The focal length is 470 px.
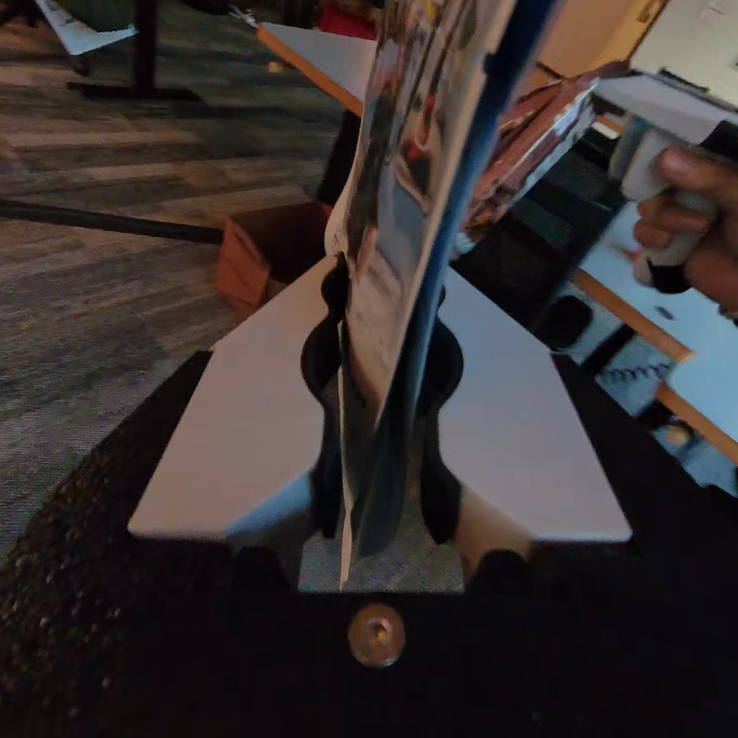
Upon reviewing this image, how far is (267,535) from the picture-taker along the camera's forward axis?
0.230 ft

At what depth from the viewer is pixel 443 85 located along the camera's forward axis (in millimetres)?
68

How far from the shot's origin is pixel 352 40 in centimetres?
127.9

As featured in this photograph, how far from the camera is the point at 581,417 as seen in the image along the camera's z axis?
0.082 metres

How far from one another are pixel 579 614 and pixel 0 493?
1.259 metres

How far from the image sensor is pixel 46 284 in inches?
53.65

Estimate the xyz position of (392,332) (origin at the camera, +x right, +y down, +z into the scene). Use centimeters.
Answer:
(0.5, -0.8, 8.8)

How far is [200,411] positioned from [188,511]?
0.76 inches

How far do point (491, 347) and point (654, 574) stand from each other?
4.7 cm

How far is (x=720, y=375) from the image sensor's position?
89.3cm

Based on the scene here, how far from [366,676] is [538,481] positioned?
0.036m

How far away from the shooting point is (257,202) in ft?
6.570

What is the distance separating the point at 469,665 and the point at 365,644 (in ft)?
0.037

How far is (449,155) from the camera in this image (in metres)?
0.064

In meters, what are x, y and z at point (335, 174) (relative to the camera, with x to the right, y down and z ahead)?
(-0.113, -0.680, 1.549)

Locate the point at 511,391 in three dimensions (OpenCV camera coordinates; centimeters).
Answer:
(2.6, 0.3, 8.7)

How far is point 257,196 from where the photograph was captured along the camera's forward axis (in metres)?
2.032
